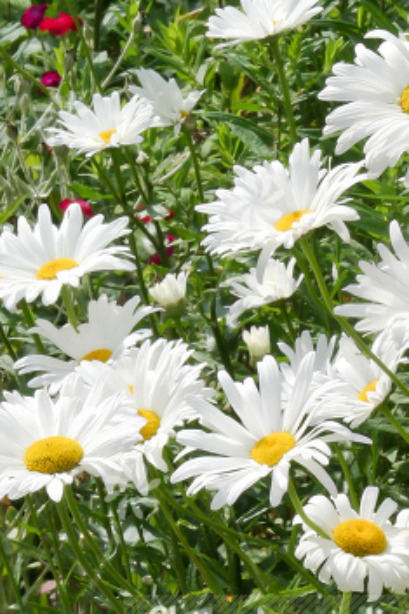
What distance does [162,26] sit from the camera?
2.90m

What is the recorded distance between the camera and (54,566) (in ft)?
7.79

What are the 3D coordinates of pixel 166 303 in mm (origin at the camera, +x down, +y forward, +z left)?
(-5, 2290, 62)

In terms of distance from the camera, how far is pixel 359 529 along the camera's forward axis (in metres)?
1.65

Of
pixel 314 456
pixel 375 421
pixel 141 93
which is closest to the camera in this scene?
pixel 314 456

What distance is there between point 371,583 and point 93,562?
83 centimetres

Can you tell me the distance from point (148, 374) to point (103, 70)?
6.16 feet

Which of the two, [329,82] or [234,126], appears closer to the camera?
[329,82]

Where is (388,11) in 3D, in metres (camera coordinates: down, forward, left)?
(-0.59, 2.85, -0.37)

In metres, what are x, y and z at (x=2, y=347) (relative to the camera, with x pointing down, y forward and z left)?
(0.08, 2.90, 0.42)

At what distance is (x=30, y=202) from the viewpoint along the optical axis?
2868 mm

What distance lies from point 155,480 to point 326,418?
0.22m

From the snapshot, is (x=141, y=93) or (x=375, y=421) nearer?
(x=375, y=421)

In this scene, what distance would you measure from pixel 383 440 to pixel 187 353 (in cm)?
82

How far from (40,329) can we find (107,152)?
2.08 ft

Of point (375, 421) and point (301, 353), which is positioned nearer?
point (301, 353)

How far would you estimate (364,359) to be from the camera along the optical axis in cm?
187

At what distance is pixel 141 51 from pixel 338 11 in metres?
0.58

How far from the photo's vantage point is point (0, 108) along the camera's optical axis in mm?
3296

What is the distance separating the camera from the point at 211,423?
167 centimetres

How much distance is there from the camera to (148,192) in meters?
2.63

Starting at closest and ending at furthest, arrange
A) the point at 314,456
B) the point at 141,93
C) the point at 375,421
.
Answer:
the point at 314,456 → the point at 375,421 → the point at 141,93

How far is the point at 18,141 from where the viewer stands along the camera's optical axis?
275 centimetres
